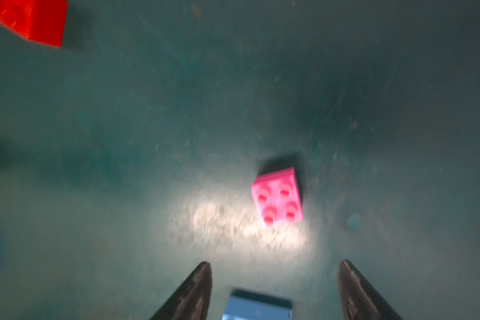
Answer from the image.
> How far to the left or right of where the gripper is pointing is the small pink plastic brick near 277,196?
right by 0.6 centimetres
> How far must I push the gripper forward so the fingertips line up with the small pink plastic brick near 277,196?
4.9 centimetres
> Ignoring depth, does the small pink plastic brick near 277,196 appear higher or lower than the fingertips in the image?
higher
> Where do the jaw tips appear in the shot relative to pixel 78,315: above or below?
above
